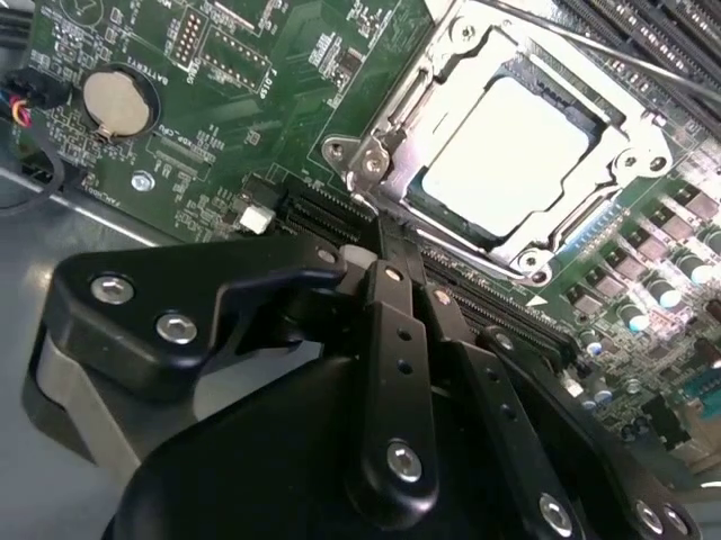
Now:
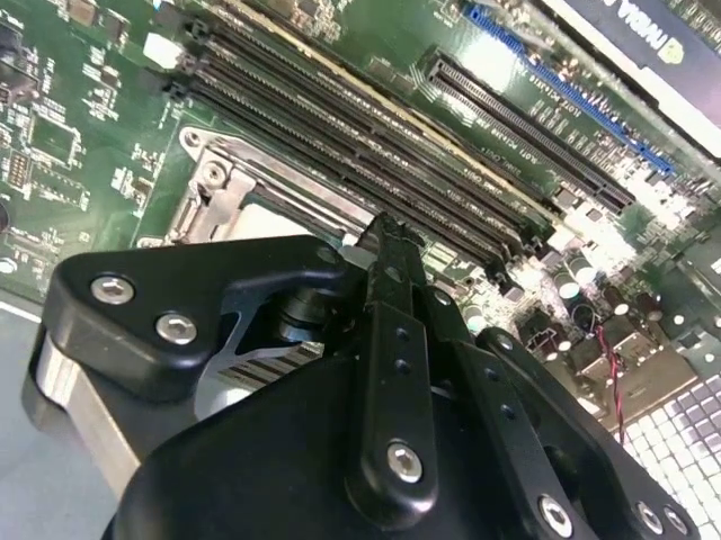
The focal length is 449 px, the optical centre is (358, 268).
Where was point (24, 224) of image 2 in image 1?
[177, 120]
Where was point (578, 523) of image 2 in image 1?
on the gripper
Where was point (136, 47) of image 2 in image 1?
out of view
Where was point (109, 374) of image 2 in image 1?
on the gripper
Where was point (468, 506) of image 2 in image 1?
on the gripper
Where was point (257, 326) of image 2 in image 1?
on the gripper
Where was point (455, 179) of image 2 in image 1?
out of view
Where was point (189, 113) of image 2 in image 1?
out of view
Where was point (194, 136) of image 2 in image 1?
out of view
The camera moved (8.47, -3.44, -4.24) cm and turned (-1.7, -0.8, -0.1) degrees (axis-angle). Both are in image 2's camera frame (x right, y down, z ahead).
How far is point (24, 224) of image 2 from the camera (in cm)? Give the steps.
Match in image 1: (177, 120)
Lens distortion: small
With the camera's turn undone = (177, 120) rotated by (1.7, 0.8, 0.1) degrees = (183, 106)
Parallax in x = 183 - 24 = 159 px
Pixels from centre = 183 - 358 = -175 px
Depth = (focal length * move right - pixels from centre * move ahead) / parallax = (449 * 8.47 - (-175) * (-4.24)) / 159 = (3803.03 - 742) / 159 = 3061.03 / 159 = 19.3 cm
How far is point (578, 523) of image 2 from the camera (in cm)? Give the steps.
Match in image 1: it moves with the camera, so can't triangulate
Depth: about 6.4 cm
